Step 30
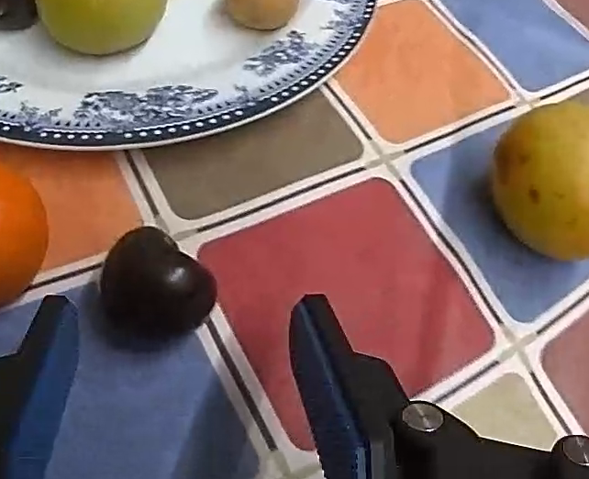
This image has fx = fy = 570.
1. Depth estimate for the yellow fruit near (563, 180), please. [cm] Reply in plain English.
Depth: 14.8 cm.
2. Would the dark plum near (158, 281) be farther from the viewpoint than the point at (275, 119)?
no
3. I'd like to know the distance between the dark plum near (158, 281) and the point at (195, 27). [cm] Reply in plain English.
Straight line: 11.7 cm.
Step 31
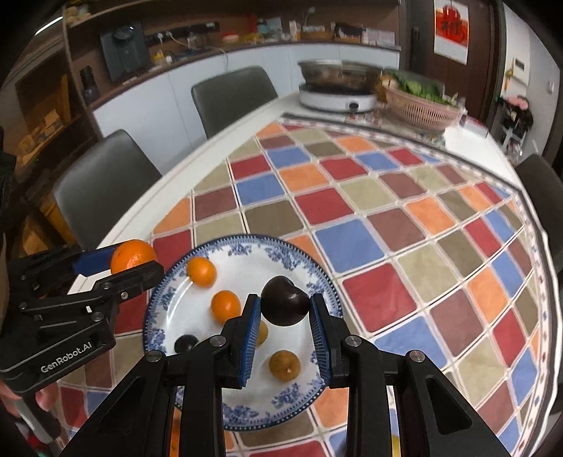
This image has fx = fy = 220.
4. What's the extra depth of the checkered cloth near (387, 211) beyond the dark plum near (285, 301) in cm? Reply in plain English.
Roughly 17.0 cm farther from the camera.
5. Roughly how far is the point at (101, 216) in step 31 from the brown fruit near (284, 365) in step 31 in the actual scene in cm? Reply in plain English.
It's about 75.6 cm.
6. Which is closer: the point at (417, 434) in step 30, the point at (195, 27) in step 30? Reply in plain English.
the point at (417, 434) in step 30
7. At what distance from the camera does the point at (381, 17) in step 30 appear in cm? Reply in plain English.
Somewhere near 22.6 cm.
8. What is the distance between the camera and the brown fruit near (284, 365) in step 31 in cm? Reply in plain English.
Estimated at 16.1 cm.
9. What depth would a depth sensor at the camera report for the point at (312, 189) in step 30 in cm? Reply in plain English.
Somewhere near 17.8 cm.
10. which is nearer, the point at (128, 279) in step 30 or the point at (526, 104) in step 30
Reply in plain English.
It looks like the point at (128, 279) in step 30 is nearer.
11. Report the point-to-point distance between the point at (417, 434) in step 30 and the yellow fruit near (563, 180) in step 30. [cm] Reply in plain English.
That's roughly 10.1 cm.
